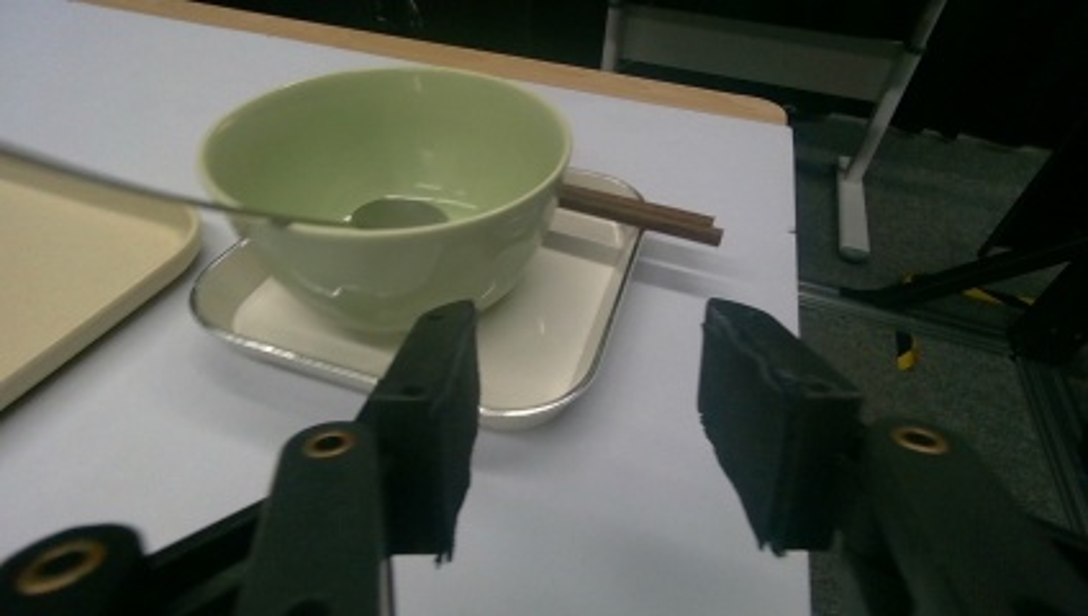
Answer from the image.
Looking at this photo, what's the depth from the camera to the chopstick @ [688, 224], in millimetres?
233 mm
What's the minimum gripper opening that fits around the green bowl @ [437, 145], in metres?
0.099 m
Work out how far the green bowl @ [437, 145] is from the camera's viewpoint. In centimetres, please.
24.6 cm
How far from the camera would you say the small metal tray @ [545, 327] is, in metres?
0.220 m
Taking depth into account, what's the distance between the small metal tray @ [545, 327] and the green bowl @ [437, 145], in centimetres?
9.6 cm
